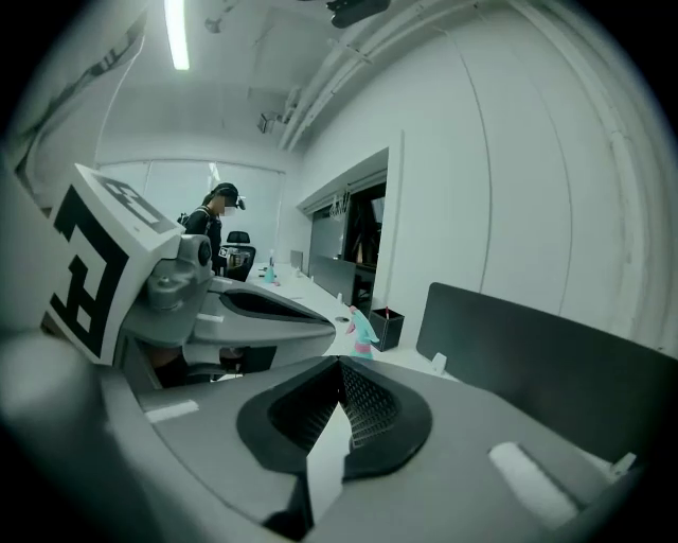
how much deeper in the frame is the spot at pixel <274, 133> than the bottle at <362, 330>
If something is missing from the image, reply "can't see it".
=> about 5.7 ft
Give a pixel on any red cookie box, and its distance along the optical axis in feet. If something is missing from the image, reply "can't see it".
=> can't see it
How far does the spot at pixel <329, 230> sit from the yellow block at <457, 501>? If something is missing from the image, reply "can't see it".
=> can't see it
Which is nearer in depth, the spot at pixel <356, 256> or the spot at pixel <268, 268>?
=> the spot at pixel <268, 268>
